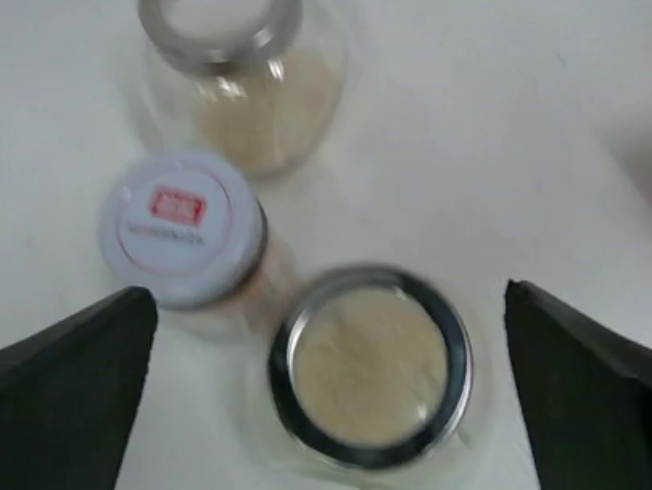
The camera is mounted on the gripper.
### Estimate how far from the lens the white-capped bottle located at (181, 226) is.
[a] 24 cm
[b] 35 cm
a

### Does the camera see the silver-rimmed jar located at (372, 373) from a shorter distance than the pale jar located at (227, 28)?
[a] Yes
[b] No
a

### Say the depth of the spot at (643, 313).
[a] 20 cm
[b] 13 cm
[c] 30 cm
c

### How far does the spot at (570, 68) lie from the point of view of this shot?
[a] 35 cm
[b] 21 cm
a

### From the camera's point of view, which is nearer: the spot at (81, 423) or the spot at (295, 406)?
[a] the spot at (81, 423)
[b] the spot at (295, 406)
a

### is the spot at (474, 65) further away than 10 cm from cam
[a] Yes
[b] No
a

